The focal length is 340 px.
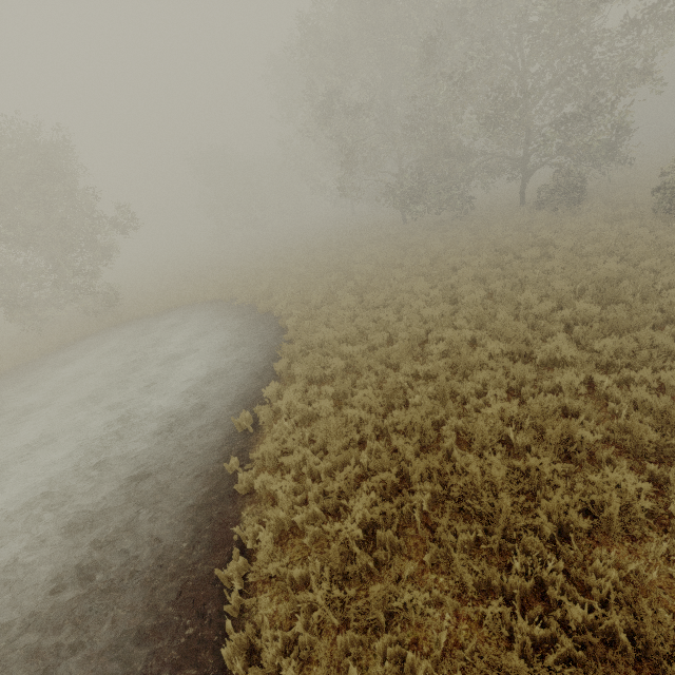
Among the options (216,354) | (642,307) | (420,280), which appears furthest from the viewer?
(420,280)

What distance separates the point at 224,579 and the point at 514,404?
5353 millimetres

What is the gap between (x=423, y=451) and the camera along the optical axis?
244 inches

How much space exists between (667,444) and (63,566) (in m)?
9.89

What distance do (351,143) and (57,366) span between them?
22081 mm

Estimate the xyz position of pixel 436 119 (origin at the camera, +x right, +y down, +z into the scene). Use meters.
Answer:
(6.21, -13.72, 21.27)

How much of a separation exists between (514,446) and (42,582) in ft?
26.8

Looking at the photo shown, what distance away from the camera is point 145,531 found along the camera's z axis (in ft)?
19.8

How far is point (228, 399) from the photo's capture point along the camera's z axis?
960 centimetres

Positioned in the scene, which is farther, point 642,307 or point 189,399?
point 189,399

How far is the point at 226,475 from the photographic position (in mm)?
6820

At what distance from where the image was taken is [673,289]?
28.0ft

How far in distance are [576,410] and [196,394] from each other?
9594mm

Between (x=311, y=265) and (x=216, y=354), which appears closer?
(x=216, y=354)

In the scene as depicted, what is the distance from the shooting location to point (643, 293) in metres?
9.17

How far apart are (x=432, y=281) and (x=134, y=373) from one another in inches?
485

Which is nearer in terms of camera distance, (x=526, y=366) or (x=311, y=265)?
(x=526, y=366)

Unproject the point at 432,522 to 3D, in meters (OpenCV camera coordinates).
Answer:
(1.30, 2.52, 4.59)

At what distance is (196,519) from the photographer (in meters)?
6.00

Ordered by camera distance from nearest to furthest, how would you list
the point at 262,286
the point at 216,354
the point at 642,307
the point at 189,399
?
the point at 642,307
the point at 189,399
the point at 216,354
the point at 262,286

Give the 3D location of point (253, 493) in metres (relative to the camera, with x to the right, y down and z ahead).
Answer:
(-1.54, 2.87, 6.22)

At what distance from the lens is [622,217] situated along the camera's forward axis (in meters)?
16.3

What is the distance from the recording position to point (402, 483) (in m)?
5.67
